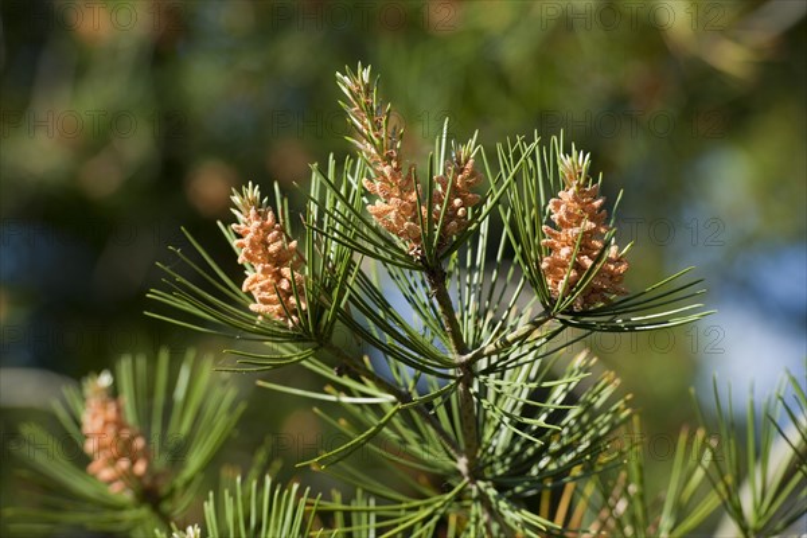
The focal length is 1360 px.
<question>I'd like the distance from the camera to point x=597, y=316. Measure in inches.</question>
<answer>17.2</answer>
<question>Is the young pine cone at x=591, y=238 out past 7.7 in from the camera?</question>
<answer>yes</answer>
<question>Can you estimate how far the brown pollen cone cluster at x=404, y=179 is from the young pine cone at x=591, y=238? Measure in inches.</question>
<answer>2.4</answer>
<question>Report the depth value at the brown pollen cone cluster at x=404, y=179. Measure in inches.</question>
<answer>17.1</answer>
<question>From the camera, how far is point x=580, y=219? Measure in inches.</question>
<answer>17.0</answer>
